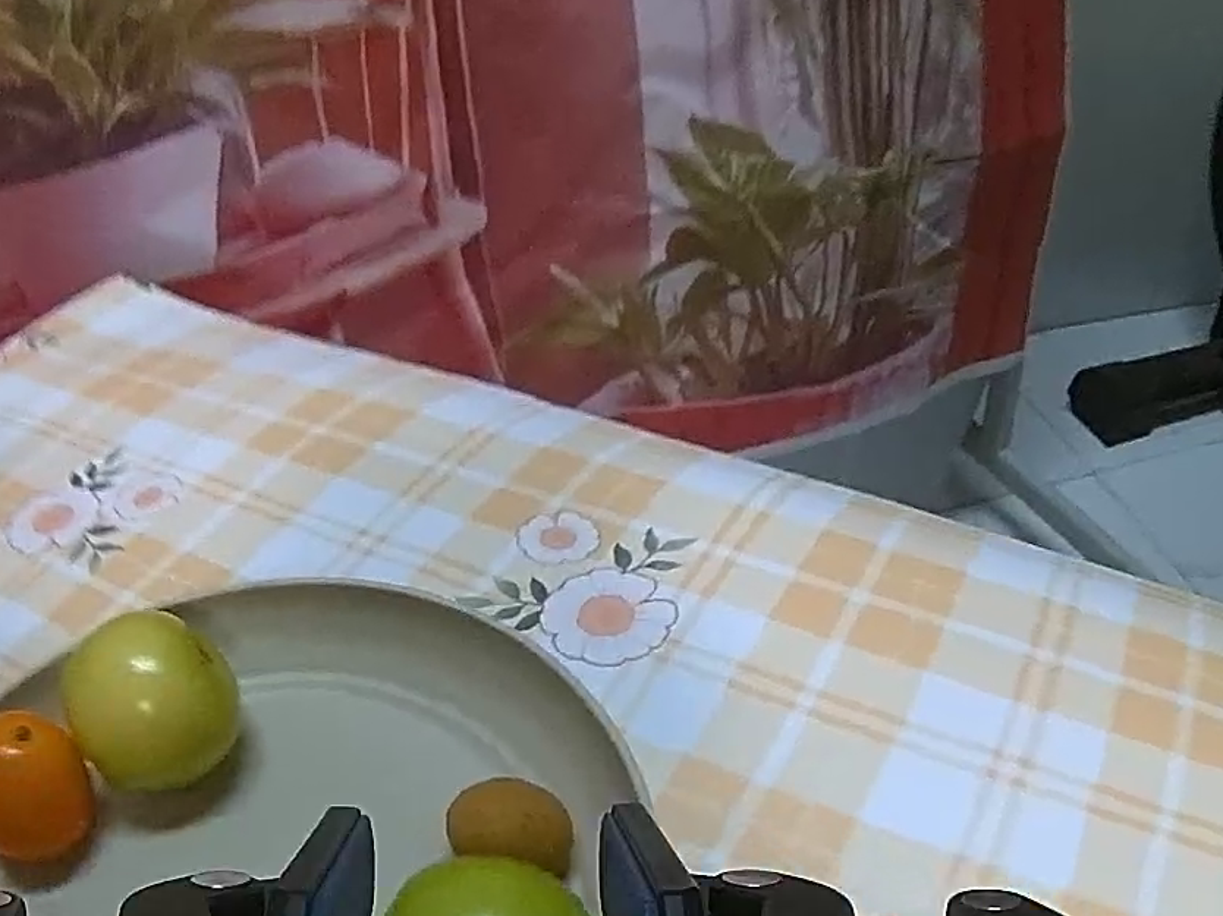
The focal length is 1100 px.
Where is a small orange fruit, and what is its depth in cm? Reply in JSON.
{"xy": [27, 790], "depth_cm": 25.3}
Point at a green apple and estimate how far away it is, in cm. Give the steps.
Position in the image: (150, 691)
Opposite edges: (95, 632), (208, 773)
Apparent size = √((208 - 95)² + (773 - 632)²) = 181 px
Actual size ≈ 4.7 cm
Distance from the camera = focal length · actual size / apparent size = 1100 · 4.7 / 181 = 28.6 cm
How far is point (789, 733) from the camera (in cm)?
28.2
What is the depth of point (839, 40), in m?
0.652
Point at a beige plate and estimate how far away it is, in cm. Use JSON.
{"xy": [377, 698], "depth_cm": 29.5}
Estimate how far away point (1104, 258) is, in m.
1.202
